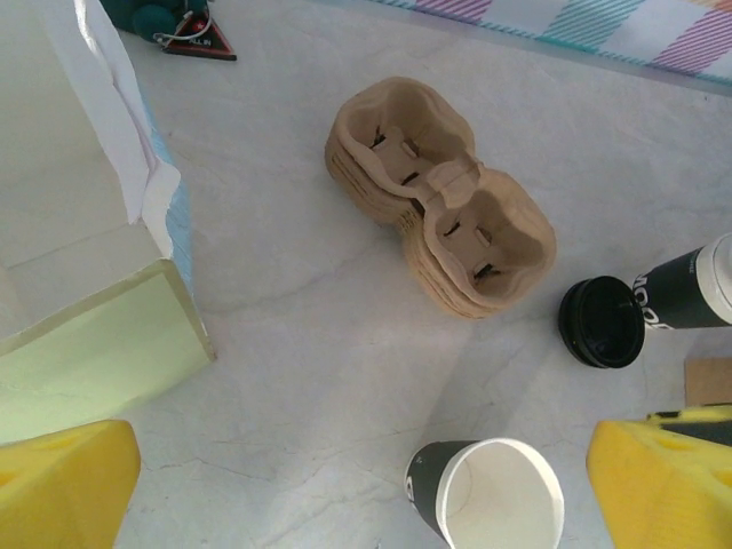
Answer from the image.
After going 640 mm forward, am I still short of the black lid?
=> nope
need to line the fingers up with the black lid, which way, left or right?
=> right
